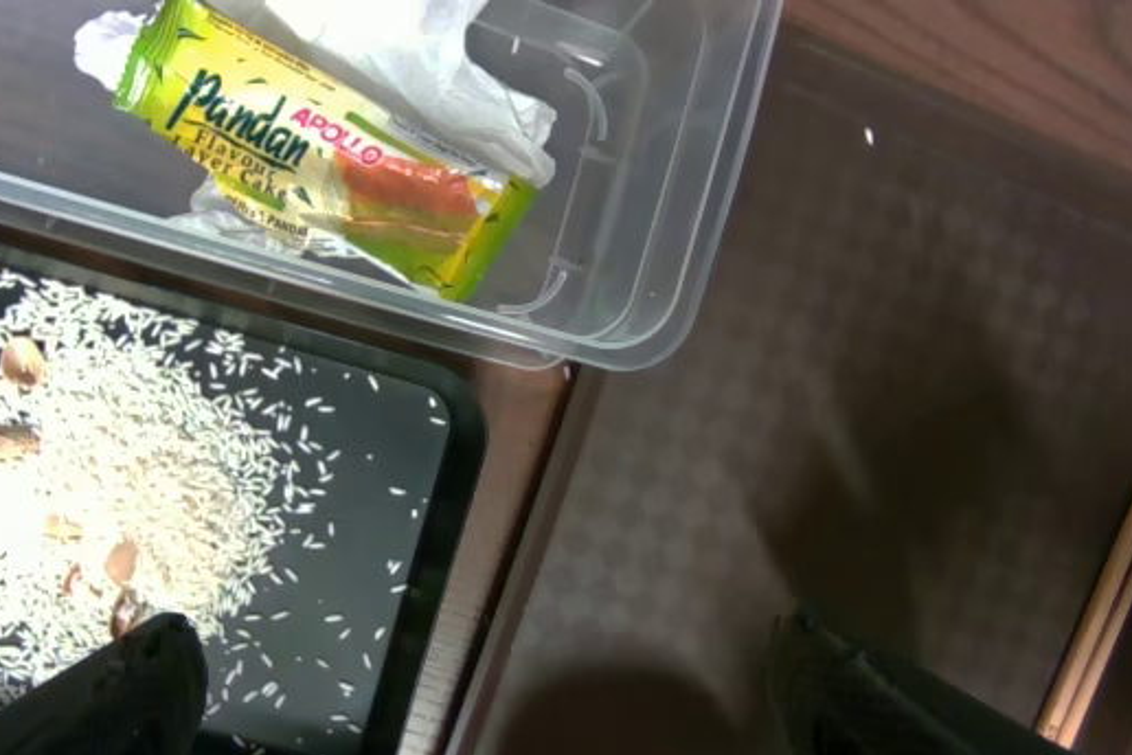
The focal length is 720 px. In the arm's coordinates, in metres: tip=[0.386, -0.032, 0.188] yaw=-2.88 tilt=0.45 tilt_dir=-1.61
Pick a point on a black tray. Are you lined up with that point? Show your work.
Black tray: pixel (411, 451)
Spot straight below the gripper: (410, 467)
Error right in the image ≈ 0.001 m
Error up in the image ≈ 0.006 m
Image right, in the arm's axes = (cos(yaw), sin(yaw)) = (cos(-2.88), sin(-2.88)) = (-0.966, -0.259)
Image up, in the arm's axes = (-sin(yaw), cos(yaw)) = (0.259, -0.966)
Move = error right × image right + error up × image up = 0.001 × (-0.966, -0.259) + 0.006 × (0.259, -0.966) = (0.001, -0.006) m
New position = tip + move = (0.386, -0.032) + (0.001, -0.006) = (0.387, -0.038) m
Length of the move = √(0.001² + (-0.006)²) = 0.006 m
Lined up (within 0.02 m)? 0.006 < 0.02, so yes
